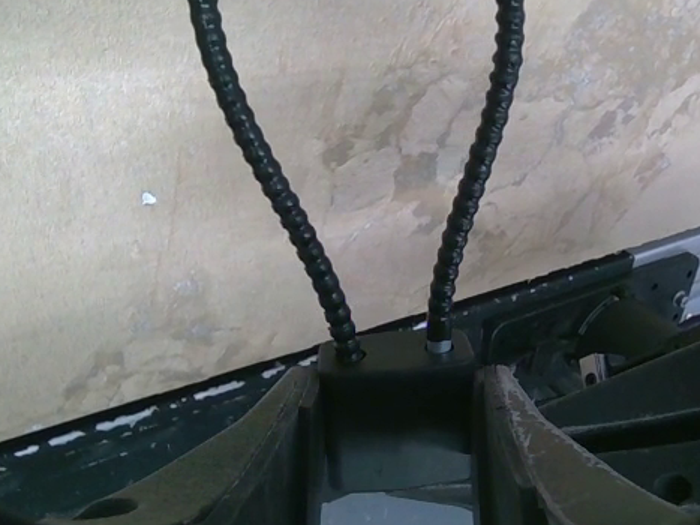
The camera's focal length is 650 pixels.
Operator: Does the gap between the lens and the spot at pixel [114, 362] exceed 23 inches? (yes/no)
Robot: No.
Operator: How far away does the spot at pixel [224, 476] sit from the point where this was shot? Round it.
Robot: Roughly 9 centimetres.
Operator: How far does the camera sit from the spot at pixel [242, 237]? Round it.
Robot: Roughly 29 centimetres.
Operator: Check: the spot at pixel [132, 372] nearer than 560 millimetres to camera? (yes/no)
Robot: Yes.
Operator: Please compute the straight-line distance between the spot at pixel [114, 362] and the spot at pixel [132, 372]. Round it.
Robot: Roughly 1 centimetre.
